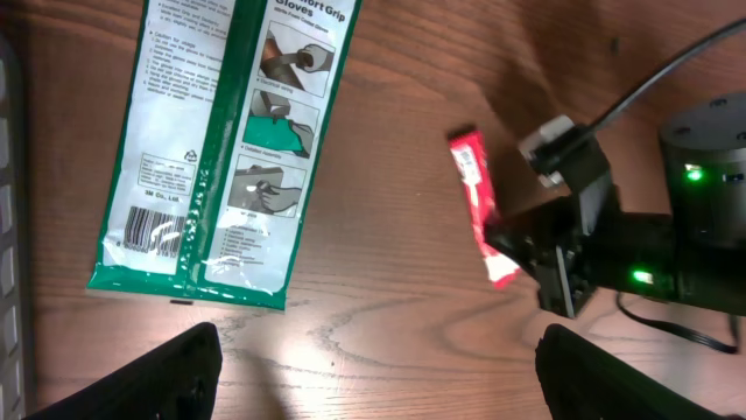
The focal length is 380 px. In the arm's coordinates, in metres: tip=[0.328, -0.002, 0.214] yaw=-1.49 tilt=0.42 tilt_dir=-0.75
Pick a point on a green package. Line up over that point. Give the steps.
Green package: pixel (239, 60)
Spot straight below the gripper: (289, 207)
Gap right in the picture ≈ -0.031 m
Gap up in the picture ≈ 0.105 m
Picture right, in the arm's axes = (cos(yaw), sin(yaw)) = (cos(-1.49), sin(-1.49)) = (0.081, -0.997)
Picture up, in the arm's axes = (-sin(yaw), cos(yaw)) = (0.997, 0.081)
Move = gap right · picture right + gap up · picture up = -0.031 · (0.081, -0.997) + 0.105 · (0.997, 0.081) = (0.102, 0.039) m
New position = tip + move = (0.328, -0.002) + (0.102, 0.039) = (0.430, 0.037) m
Length of the move = √(0.102² + 0.039²) = 0.109 m
Lined up to begin with (within 0.02 m)? 0.109 ≥ 0.02, so no
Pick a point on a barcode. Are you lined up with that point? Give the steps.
Barcode: pixel (154, 228)
Spot straight below the gripper: (289, 207)
Gap right in the picture ≈ -0.093 m
Gap up in the picture ≈ -0.012 m
Picture right, in the arm's axes = (cos(yaw), sin(yaw)) = (cos(-1.49), sin(-1.49)) = (0.081, -0.997)
Picture up, in the arm's axes = (-sin(yaw), cos(yaw)) = (0.997, 0.081)
Move = gap right · picture right + gap up · picture up = -0.093 · (0.081, -0.997) + (-0.012) · (0.997, 0.081) = (-0.019, 0.092) m
New position = tip + move = (0.328, -0.002) + (-0.019, 0.092) = (0.309, 0.090) m
Length of the move = √((-0.019)² + 0.092²) = 0.094 m
Lined up (within 0.02 m)? 0.094 ≥ 0.02, so no
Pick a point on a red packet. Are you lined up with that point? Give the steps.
Red packet: pixel (467, 145)
Spot straight below the gripper: (289, 207)
Gap right in the picture ≈ 0.158 m
Gap up in the picture ≈ 0.048 m
Picture right, in the arm's axes = (cos(yaw), sin(yaw)) = (cos(-1.49), sin(-1.49)) = (0.081, -0.997)
Picture up, in the arm's axes = (-sin(yaw), cos(yaw)) = (0.997, 0.081)
Move = gap right · picture right + gap up · picture up = 0.158 · (0.081, -0.997) + 0.048 · (0.997, 0.081) = (0.061, -0.154) m
New position = tip + move = (0.328, -0.002) + (0.061, -0.154) = (0.389, -0.156) m
Length of the move = √(0.061² + (-0.154)²) = 0.166 m
Lined up (within 0.02 m)? 0.166 ≥ 0.02, so no
